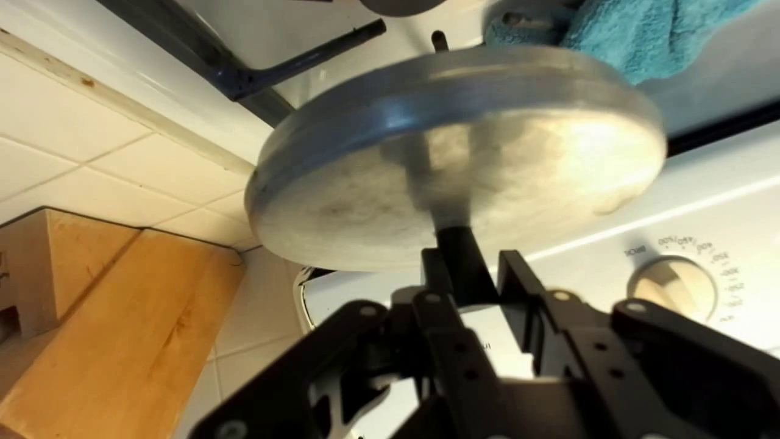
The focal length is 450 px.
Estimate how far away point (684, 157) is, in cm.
30.0
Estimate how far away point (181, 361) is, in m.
0.387
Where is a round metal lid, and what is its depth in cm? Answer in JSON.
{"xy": [502, 141], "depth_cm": 11.9}
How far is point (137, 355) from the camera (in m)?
0.340
